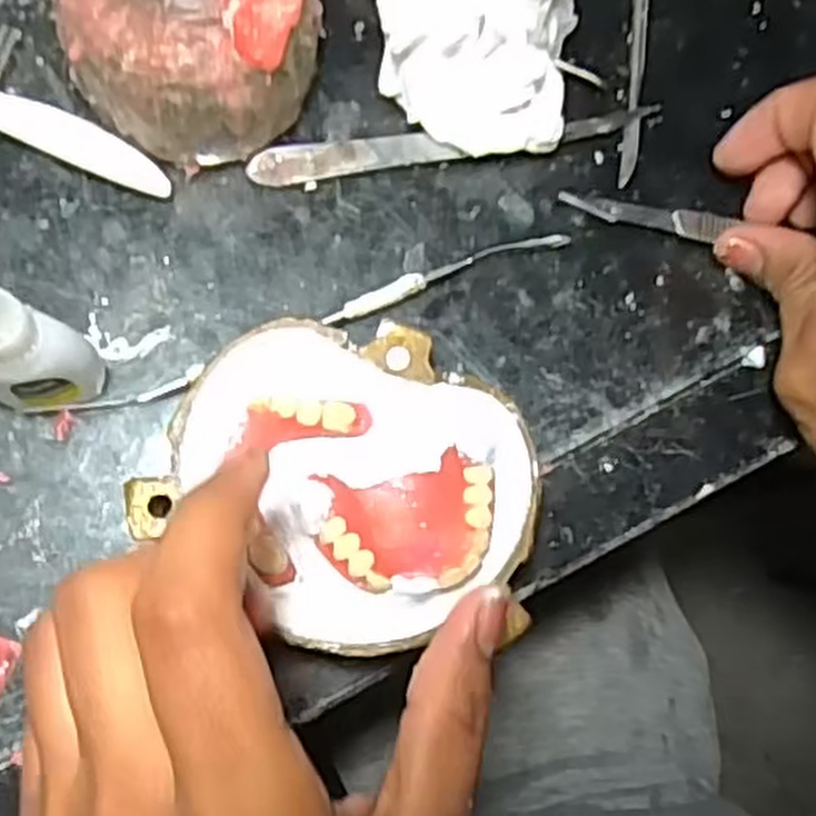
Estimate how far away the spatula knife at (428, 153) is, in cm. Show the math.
Opposite edges: (251, 158), (655, 114)
True size parallel to the image plane ≈ 13.6 cm
Apparent size = √((655 - 251)² + (158 - 114)²) = 406 px
Focal length ≈ 890 px
Depth = focal length · true size / apparent size = 890 · 13.6 / 406 = 29.8 cm
